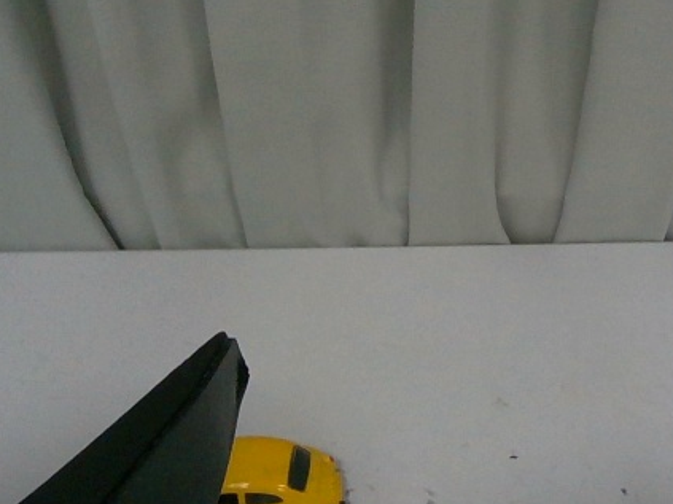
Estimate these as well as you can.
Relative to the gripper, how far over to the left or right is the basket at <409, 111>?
I can't find the basket in this picture.

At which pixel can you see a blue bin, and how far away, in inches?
I can't find the blue bin in this picture.

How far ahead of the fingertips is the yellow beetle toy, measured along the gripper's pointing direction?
5.1 inches

